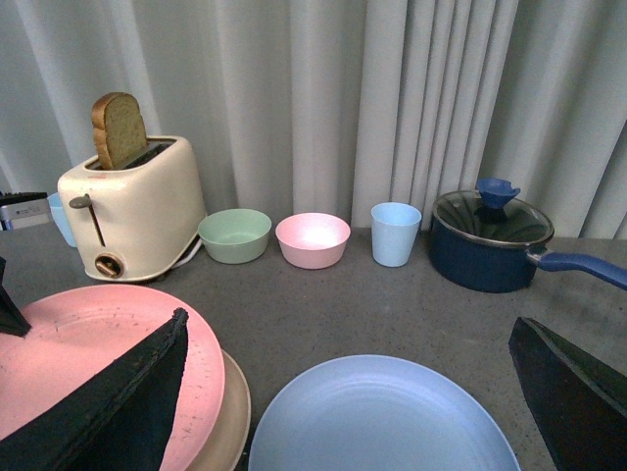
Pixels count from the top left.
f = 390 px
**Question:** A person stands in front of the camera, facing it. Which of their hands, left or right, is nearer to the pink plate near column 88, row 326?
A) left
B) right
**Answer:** B

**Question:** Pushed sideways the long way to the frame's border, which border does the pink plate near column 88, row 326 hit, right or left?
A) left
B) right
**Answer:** B

